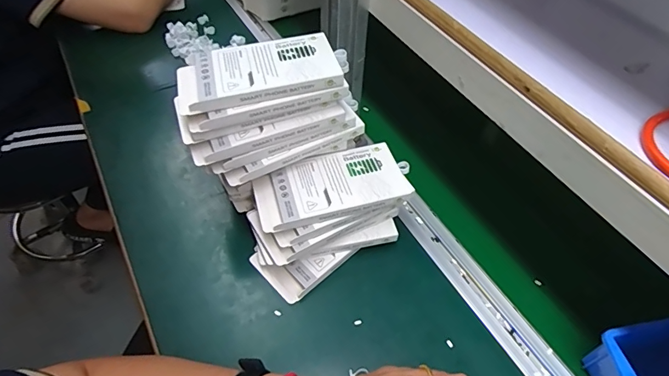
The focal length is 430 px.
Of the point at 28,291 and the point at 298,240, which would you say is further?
the point at 28,291

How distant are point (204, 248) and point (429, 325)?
0.843ft

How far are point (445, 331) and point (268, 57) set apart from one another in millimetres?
322

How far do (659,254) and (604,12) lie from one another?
0.462 meters

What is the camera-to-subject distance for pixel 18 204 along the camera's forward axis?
2.912ft

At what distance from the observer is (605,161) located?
29.5cm

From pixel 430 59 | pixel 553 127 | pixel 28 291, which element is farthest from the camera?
pixel 28 291

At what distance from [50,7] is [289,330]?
0.614 meters

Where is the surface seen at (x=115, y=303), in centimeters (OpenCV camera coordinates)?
(-59.6, 31.5, 116.5)

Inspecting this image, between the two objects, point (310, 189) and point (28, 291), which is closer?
point (310, 189)

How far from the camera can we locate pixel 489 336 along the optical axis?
426 millimetres

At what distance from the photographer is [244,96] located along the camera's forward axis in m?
0.383

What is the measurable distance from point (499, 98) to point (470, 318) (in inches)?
8.57

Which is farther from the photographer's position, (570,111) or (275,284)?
(275,284)

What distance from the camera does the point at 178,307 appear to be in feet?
1.426

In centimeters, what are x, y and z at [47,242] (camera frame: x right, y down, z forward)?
(-81.7, 15.5, 121.9)

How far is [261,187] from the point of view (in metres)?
0.454

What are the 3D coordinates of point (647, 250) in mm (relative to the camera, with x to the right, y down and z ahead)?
(216, 43, 295)

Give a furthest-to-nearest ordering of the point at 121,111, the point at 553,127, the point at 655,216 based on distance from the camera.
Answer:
the point at 121,111 > the point at 553,127 > the point at 655,216

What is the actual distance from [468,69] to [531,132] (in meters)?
0.080

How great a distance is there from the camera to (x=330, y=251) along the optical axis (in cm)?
46.2

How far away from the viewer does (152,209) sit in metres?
0.514

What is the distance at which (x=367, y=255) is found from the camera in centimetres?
47.1
